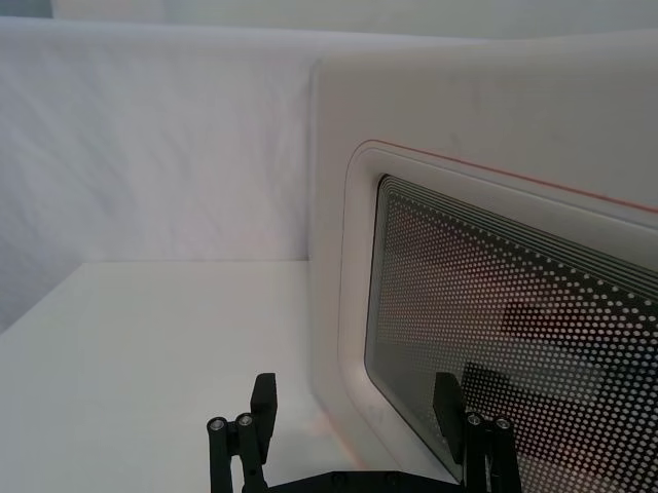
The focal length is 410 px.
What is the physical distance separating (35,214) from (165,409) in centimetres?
36.6

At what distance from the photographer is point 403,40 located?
1.625 feet

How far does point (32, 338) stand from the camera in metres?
0.385

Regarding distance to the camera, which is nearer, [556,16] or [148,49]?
[148,49]

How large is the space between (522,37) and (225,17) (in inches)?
17.15

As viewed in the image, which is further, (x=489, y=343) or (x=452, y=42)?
(x=452, y=42)

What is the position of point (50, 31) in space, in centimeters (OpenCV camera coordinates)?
(-30.6, -23.4, 43.8)

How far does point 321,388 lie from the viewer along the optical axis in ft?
0.987

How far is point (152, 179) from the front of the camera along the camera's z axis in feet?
1.681

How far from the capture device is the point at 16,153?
48.3 centimetres

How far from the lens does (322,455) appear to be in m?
0.271

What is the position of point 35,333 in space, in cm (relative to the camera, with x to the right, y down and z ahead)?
(-28.8, 8.4, 39.2)

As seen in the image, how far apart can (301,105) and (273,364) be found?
12.07 inches

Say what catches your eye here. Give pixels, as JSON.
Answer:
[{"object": "dotted window", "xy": [535, 340]}]

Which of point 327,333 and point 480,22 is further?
point 480,22

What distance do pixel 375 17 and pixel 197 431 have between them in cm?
55.9

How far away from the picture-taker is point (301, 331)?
0.412 metres

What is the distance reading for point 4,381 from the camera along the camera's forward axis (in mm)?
330
